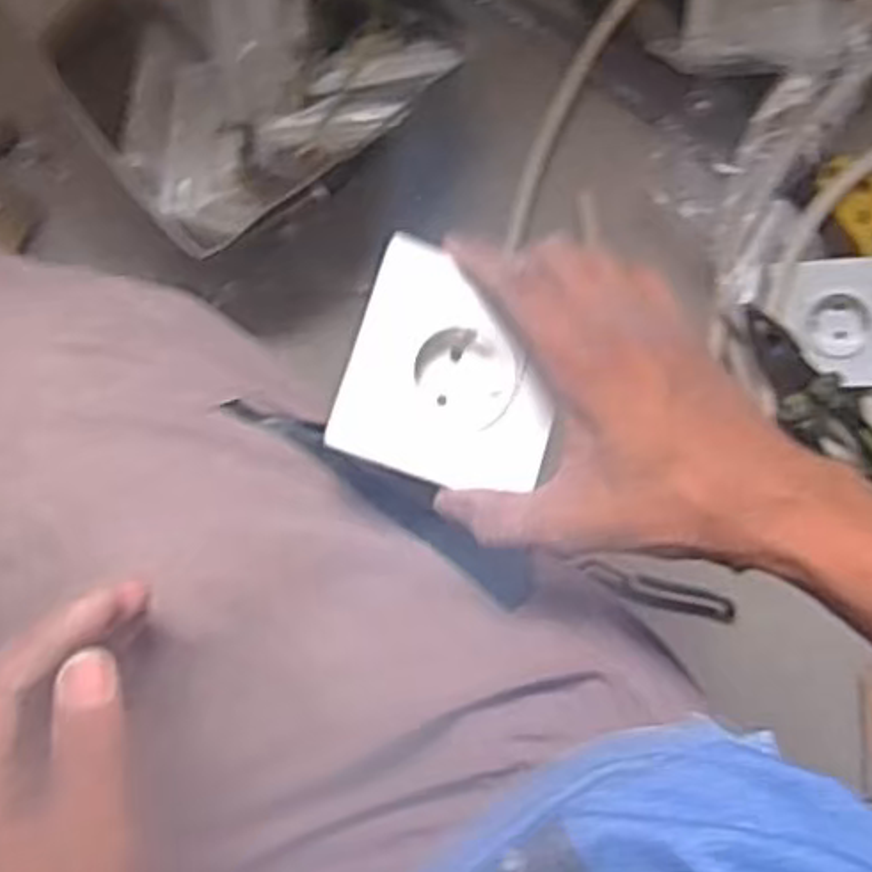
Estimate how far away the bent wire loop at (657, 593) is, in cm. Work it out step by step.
Endpoints: (580, 567), (736, 609)
Real span ≈ 11.2 cm
Span in the image = √((736 − 580)² + (609 − 567)²) = 162 px
Focal length ≈ 1120 px
Depth = focal length × real span ÷ span in the image = 1120 × 11.2 ÷ 162 = 77.4 cm
